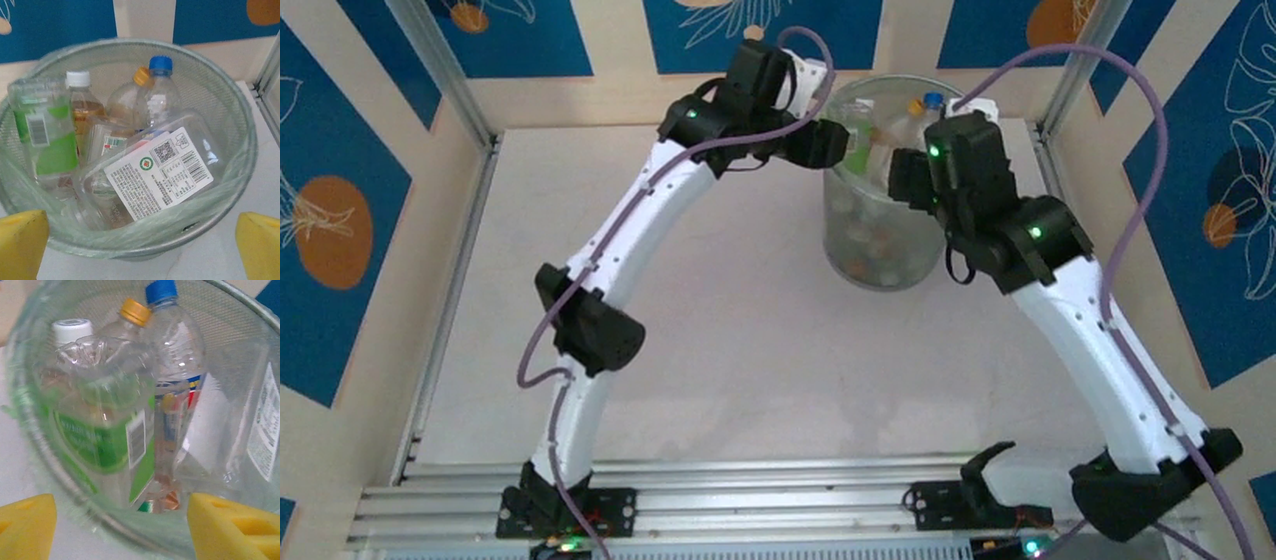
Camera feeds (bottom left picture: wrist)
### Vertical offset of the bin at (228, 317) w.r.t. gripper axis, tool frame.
Around 64 mm up, I think.

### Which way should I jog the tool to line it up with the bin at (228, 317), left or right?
I'm going with right.

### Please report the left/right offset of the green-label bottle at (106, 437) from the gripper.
That's 8 mm to the left.

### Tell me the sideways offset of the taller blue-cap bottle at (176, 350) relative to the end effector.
Probably 56 mm to the right.

